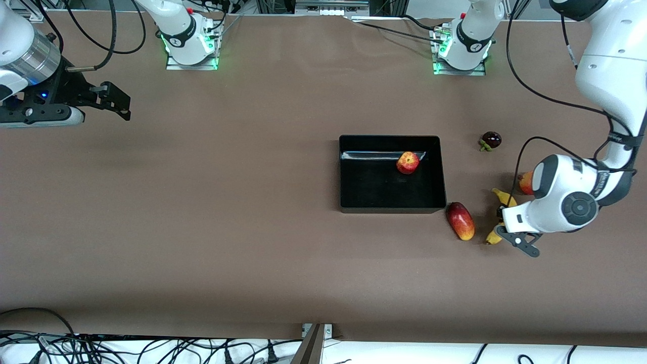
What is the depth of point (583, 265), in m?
1.028
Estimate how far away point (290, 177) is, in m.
1.121
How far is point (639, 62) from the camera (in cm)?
61.3
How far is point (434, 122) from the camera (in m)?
1.187
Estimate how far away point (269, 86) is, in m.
1.235
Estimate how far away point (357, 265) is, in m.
1.027
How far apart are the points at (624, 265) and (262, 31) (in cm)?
148.5
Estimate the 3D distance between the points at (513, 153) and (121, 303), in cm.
135.8
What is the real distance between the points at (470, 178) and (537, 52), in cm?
61.7
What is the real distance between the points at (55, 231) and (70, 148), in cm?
29.7
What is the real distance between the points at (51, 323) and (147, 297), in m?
0.279
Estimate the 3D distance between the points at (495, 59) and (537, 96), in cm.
20.6
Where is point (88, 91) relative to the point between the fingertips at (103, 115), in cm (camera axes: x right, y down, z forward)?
4.0, -2.2, -9.8
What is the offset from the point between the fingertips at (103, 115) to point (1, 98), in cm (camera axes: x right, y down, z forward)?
-1.3, 1.6, -19.9
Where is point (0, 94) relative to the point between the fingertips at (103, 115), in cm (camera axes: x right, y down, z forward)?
-1.1, 1.2, -20.3
